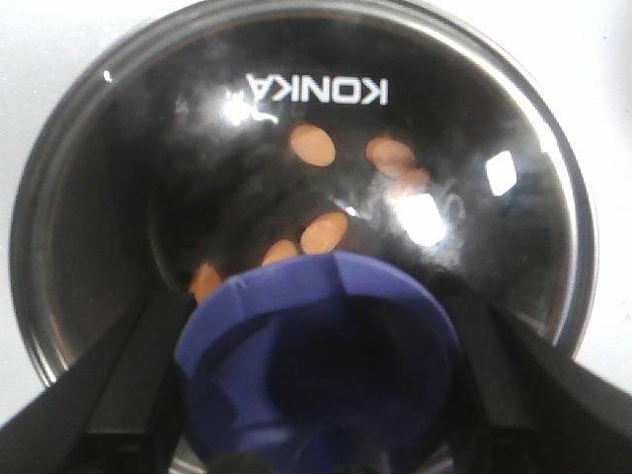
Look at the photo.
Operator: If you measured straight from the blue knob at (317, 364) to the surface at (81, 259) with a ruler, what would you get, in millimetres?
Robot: They're about 117 mm apart.
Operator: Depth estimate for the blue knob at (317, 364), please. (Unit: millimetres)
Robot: I'd say 95 mm.
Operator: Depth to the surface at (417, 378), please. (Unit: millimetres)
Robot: Estimated at 94 mm.
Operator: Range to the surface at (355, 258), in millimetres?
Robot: 86 mm, roughly.
